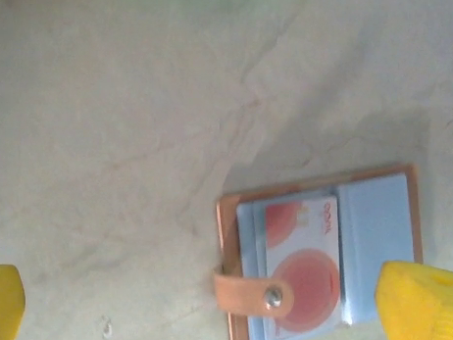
Q1. Tell the distance of the fingers tips to the card at column 302, row 225.
(a) 17 cm
(b) 28 cm
(c) 10 cm
(d) 48 cm
A1. a

